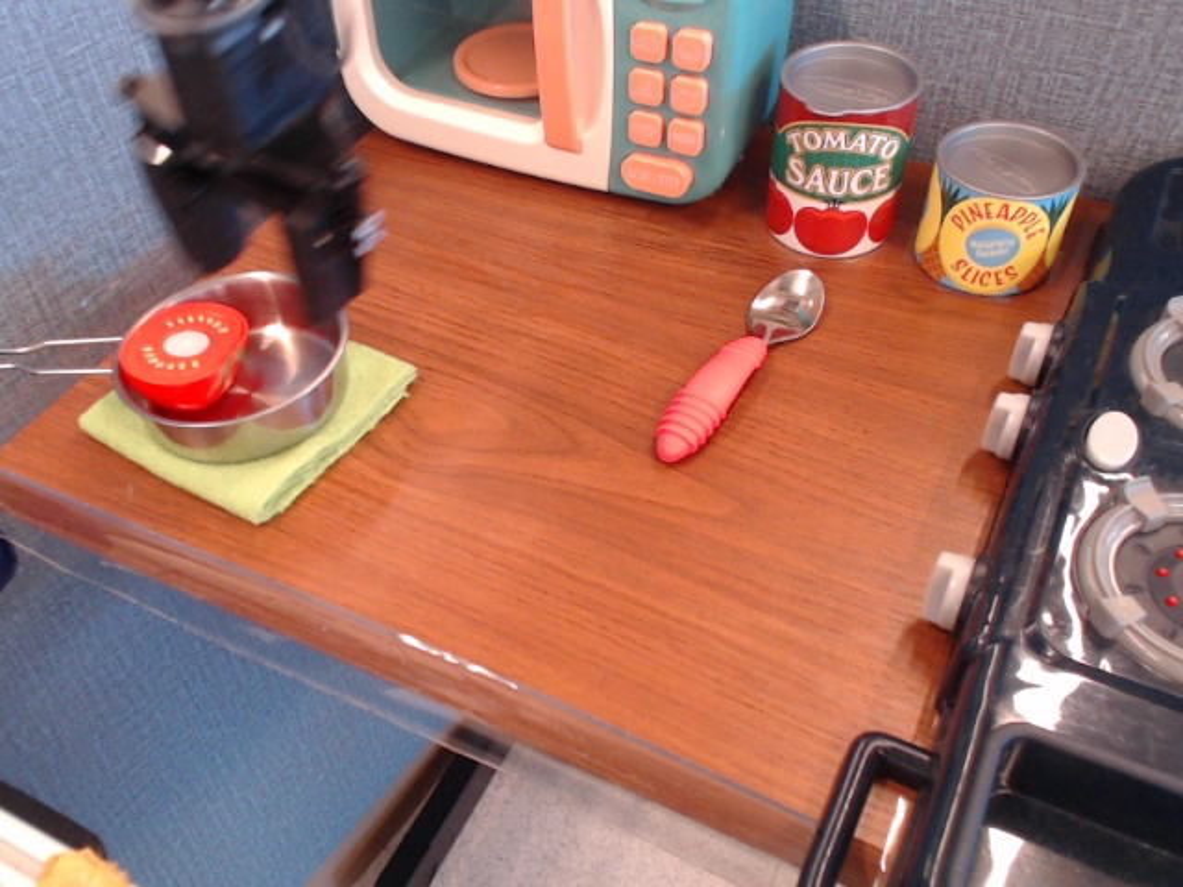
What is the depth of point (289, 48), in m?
0.346
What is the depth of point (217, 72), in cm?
33.0
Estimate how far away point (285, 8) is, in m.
0.338
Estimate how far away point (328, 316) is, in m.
0.384
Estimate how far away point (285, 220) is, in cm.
35.6
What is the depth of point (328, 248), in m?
0.360
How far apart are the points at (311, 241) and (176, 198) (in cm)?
6.3
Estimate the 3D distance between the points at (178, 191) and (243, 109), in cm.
5.8
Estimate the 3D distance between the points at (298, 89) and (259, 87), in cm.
1.7
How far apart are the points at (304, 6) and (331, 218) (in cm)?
6.4
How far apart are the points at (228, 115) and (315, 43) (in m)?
0.038
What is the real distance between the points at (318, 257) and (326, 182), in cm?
2.4
